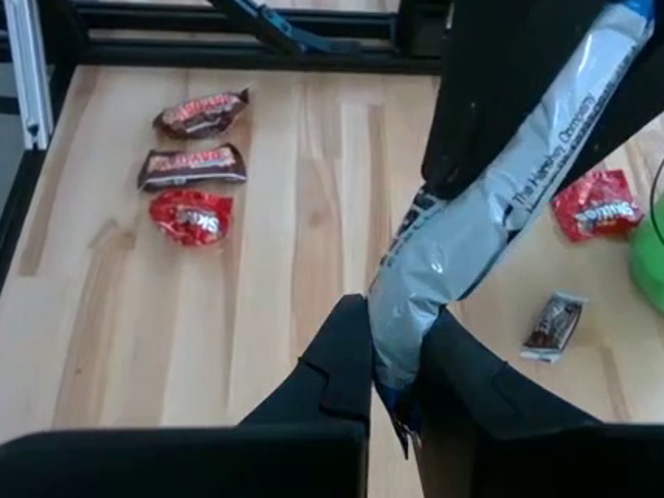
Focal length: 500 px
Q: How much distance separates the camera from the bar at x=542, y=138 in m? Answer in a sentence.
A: The z-distance from the camera to the bar at x=542, y=138 is 0.079 m.
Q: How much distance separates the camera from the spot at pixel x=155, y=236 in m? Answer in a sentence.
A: The z-distance from the camera to the spot at pixel x=155, y=236 is 0.438 m.
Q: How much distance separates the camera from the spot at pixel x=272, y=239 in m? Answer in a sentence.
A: The z-distance from the camera to the spot at pixel x=272, y=239 is 0.441 m.
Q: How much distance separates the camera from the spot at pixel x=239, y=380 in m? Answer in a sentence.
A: The z-distance from the camera to the spot at pixel x=239, y=380 is 0.384 m.
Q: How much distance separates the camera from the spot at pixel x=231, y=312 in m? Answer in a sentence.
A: The z-distance from the camera to the spot at pixel x=231, y=312 is 0.409 m.
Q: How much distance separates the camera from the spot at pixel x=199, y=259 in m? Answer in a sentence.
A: The z-distance from the camera to the spot at pixel x=199, y=259 is 0.430 m.
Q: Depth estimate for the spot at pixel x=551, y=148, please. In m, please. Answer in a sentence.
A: In camera coordinates, the spot at pixel x=551, y=148 has a depth of 0.079 m.
